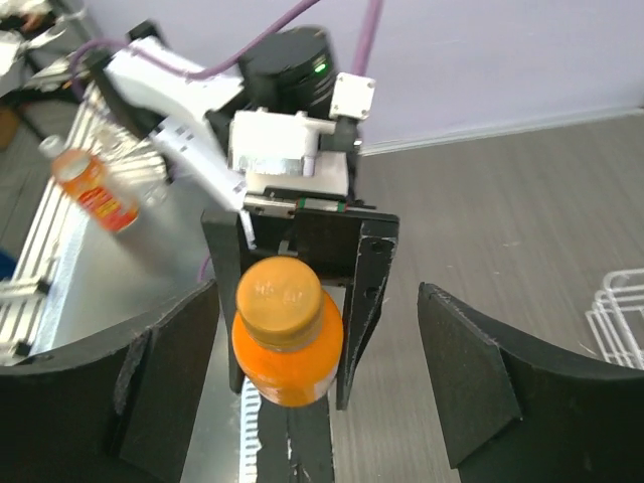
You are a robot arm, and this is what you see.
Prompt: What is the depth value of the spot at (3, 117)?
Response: 2.224 metres.

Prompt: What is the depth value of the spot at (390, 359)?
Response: 0.581 metres.

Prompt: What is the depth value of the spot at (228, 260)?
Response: 0.236 metres.

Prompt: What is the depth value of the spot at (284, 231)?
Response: 0.253 metres.

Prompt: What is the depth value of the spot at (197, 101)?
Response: 0.354 metres.

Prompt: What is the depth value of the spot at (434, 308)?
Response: 0.124 metres.

